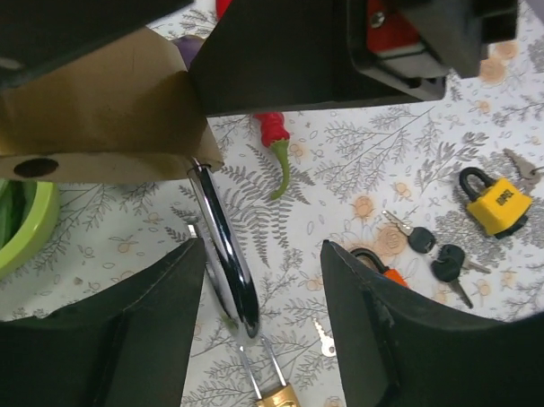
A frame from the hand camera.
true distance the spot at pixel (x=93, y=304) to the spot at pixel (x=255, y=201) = 23.2 cm
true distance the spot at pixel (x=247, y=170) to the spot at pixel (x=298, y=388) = 18.5 cm
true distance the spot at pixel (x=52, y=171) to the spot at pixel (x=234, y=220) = 22.1 cm
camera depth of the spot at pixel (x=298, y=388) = 27.5 cm
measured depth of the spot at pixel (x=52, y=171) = 8.2 cm
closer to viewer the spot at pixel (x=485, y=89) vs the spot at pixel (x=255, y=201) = The spot at pixel (x=255, y=201)
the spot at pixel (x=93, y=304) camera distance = 8.0 cm
